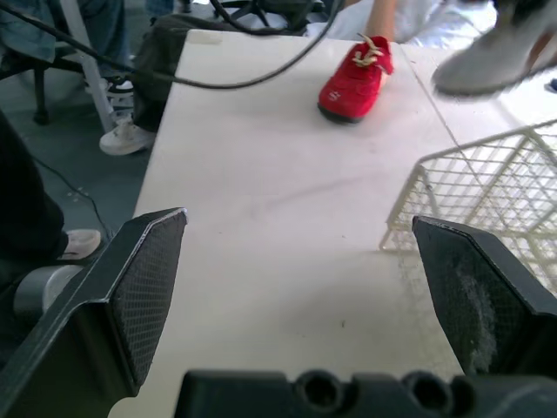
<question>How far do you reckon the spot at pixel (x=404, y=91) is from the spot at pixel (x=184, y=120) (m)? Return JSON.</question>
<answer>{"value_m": 0.317}</answer>
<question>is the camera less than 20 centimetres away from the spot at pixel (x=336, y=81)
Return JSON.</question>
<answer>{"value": false}</answer>
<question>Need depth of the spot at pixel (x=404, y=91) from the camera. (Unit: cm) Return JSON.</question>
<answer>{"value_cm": 49.8}</answer>
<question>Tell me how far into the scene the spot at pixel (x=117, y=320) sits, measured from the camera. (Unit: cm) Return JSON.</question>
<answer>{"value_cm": 6.1}</answer>
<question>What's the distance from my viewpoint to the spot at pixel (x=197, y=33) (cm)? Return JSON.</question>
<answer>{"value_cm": 60.1}</answer>
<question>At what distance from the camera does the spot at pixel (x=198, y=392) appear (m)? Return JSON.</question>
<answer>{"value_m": 0.046}</answer>
